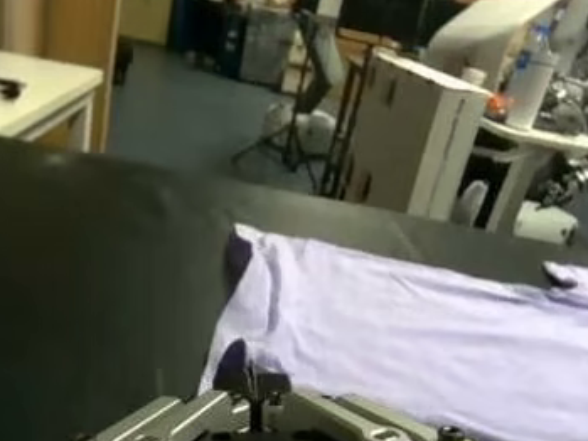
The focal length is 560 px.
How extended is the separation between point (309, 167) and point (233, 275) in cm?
320.4

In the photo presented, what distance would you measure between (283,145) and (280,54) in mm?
2542

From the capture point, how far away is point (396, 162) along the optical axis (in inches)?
61.57

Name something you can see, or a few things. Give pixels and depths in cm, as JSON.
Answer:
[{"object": "cloth", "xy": [304, 320], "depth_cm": 40.4}]

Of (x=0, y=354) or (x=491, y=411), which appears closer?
(x=0, y=354)

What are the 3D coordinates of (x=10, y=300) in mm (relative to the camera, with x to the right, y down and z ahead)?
(-191, 54, 350)

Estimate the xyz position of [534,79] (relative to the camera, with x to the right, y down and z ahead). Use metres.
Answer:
(0.587, -0.344, 1.459)

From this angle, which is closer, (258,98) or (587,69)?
(587,69)

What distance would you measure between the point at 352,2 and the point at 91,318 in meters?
2.108

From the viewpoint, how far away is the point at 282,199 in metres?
0.642

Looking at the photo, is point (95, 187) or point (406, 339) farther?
point (95, 187)

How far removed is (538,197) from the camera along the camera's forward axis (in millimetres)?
2333

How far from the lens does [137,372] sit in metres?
0.319

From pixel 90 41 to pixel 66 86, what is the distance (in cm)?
118.3

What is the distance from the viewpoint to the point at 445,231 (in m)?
0.666

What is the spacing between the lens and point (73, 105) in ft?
3.342

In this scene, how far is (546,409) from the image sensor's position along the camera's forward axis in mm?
366

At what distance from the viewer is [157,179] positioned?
2.026ft
